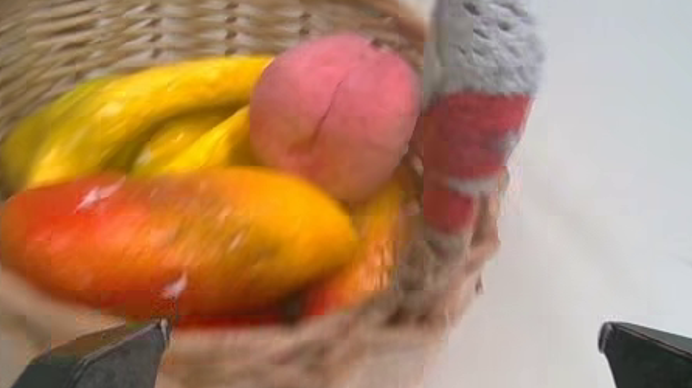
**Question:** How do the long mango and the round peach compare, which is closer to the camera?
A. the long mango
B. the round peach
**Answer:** A. the long mango

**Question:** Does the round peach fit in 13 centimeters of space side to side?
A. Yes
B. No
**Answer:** A. Yes

